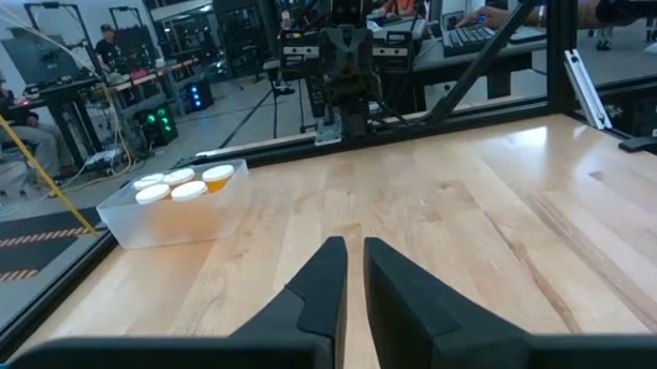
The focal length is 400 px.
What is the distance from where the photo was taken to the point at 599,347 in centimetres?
3.6

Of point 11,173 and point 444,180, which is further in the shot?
point 11,173

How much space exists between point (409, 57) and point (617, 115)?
0.42 m

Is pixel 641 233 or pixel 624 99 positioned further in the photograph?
pixel 624 99

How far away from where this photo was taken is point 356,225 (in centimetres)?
48.3

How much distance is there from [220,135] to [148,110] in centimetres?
93.8

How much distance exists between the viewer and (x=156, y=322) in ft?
1.25

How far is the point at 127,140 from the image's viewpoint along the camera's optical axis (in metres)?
3.98

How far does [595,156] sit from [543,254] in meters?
0.25

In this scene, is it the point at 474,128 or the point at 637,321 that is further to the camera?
the point at 474,128

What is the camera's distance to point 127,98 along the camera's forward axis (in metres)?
4.12

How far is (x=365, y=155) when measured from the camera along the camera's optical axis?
0.70 m

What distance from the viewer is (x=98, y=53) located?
392.3 cm

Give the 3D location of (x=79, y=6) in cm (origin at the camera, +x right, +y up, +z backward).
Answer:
(-256.7, 183.6, -405.3)

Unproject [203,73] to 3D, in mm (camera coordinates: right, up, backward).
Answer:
(-1474, 1310, -4703)

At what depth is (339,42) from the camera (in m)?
0.52

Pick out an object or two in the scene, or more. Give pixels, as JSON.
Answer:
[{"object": "clear bin", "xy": [138, 223]}]

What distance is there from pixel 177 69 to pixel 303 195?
452.1cm
